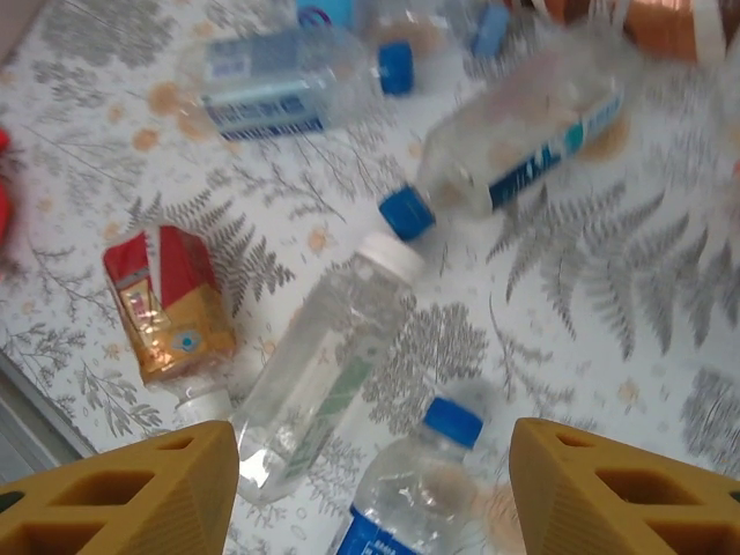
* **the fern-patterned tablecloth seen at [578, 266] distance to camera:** 0.273 m.
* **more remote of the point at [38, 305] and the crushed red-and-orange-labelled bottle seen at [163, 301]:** The point at [38, 305].
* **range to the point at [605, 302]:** 0.265 m.
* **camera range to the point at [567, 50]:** 0.265 m.
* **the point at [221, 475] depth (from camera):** 0.085 m.
